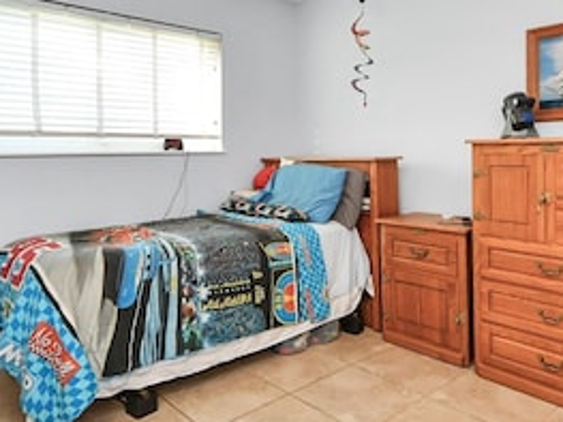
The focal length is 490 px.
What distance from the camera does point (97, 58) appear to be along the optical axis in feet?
10.7

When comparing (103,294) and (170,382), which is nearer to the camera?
(103,294)

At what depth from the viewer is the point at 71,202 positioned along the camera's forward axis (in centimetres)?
324

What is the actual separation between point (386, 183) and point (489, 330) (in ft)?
3.89

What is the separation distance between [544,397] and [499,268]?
2.07 feet

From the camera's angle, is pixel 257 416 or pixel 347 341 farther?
pixel 347 341

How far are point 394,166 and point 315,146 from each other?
0.96 m

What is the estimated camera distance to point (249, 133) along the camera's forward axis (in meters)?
4.09

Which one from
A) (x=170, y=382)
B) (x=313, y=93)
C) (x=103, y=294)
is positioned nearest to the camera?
(x=103, y=294)

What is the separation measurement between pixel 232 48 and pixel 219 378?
249 cm

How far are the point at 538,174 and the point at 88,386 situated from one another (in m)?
2.30

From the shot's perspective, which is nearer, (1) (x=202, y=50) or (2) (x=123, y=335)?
(2) (x=123, y=335)

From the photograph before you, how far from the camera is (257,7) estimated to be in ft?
13.3

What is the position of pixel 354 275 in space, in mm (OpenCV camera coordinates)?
(507, 399, 3344)

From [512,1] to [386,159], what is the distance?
4.24ft

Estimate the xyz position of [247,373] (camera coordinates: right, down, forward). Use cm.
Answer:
(-18, 88, 289)

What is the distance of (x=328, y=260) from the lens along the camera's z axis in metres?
3.15

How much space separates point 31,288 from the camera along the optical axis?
7.29 feet

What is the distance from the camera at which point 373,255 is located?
339 cm

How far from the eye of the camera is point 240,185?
410 cm

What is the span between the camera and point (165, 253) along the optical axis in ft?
8.28

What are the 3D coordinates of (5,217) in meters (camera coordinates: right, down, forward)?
(-1.61, 0.01, 2.98)

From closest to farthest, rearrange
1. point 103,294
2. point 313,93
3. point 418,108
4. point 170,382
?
point 103,294
point 170,382
point 418,108
point 313,93
